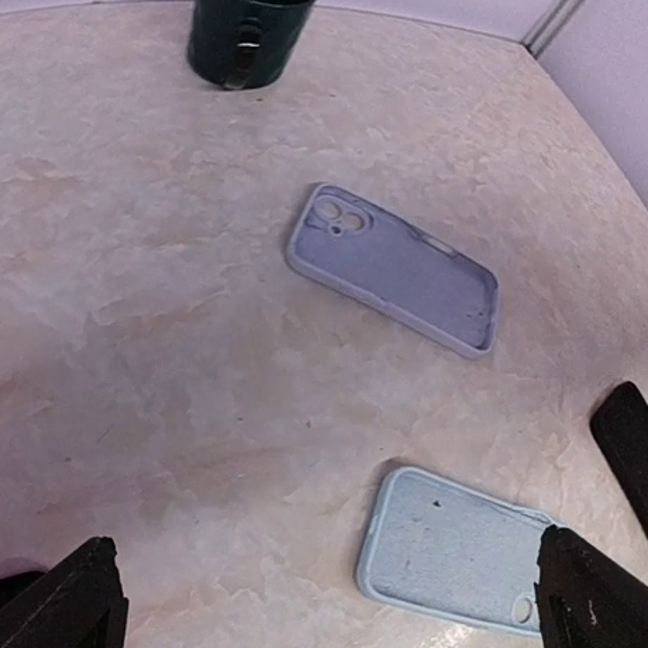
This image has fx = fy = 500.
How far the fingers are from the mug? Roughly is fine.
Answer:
13 in.
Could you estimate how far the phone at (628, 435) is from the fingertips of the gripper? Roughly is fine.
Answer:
14 in.
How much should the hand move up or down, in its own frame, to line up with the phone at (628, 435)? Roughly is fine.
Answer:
Down by 6 in.
